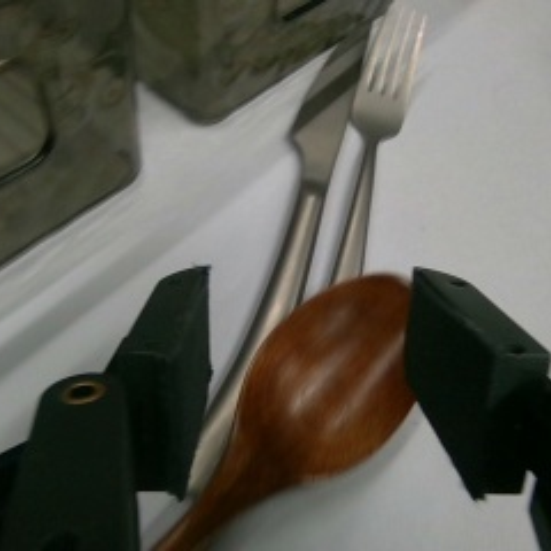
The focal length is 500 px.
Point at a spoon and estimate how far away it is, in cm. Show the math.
Location: (324, 398)
Edge pixels: (241, 394), (363, 458)
Size in the image = √((363 − 241)² + (458 − 394)²) = 138 px
Physical size ≈ 3.1 cm
Depth = focal length × physical size / size in the image = 500 × 3.1 / 138 = 11.2 cm
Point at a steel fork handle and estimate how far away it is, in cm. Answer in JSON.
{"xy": [352, 237], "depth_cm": 18.1}
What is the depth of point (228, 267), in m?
0.168
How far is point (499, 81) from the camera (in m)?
0.250
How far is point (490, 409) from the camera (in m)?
0.072
